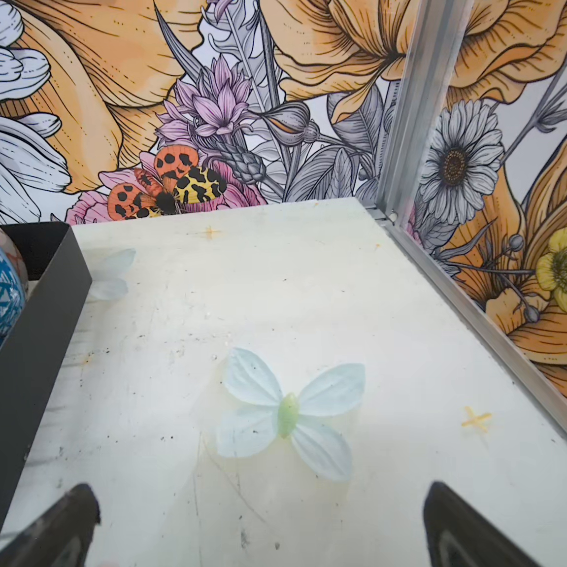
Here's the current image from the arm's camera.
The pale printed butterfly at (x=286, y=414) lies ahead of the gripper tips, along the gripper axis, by 11 cm.
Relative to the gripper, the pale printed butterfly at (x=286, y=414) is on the right.
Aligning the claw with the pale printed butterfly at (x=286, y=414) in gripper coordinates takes 2 cm right and 7 cm down.
